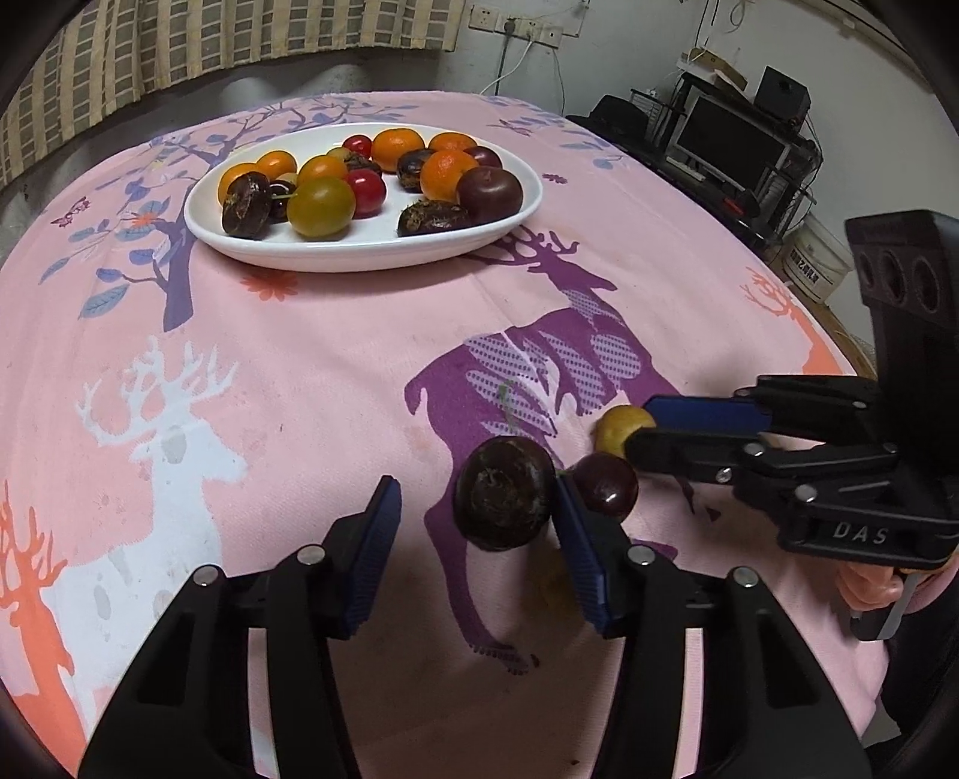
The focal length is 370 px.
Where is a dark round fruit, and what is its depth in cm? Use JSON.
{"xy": [491, 193], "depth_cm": 19.0}
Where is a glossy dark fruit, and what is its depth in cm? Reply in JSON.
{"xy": [504, 496], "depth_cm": 10.3}
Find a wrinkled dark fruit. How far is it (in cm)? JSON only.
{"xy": [247, 204], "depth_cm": 16.1}
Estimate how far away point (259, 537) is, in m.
0.104
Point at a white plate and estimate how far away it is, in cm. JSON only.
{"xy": [371, 244], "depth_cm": 14.7}
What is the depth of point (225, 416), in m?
0.125
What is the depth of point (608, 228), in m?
0.276
